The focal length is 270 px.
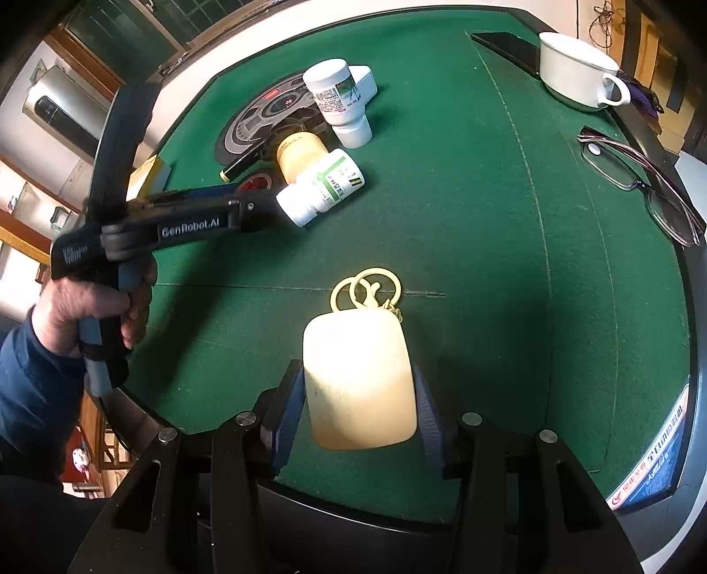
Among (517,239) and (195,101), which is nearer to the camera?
(517,239)

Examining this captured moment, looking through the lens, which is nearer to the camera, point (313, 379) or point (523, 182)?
point (313, 379)

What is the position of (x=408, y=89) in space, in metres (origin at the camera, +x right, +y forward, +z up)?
(0.055, 0.215, 0.217)

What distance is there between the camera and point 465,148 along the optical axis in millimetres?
171

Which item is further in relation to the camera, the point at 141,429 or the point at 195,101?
the point at 195,101

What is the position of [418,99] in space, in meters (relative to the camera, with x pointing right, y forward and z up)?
(0.061, 0.204, 0.192)

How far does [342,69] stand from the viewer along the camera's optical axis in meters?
0.136

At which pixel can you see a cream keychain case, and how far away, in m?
(360, 380), 0.104 m

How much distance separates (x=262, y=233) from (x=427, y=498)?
0.722ft

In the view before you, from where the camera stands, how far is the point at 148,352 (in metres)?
0.226

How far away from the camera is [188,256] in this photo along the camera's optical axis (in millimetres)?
240

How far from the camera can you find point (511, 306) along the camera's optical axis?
0.131 meters

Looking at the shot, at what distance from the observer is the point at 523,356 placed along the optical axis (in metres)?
0.121

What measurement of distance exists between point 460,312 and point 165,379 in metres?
0.256

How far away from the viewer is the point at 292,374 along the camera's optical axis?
103 mm

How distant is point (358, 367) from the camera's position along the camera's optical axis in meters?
0.106

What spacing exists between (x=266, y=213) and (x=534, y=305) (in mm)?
182

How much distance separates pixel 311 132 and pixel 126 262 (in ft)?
0.563
